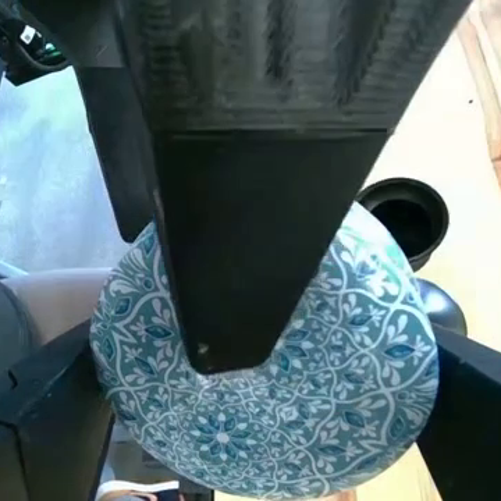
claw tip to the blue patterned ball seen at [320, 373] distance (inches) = 1.4
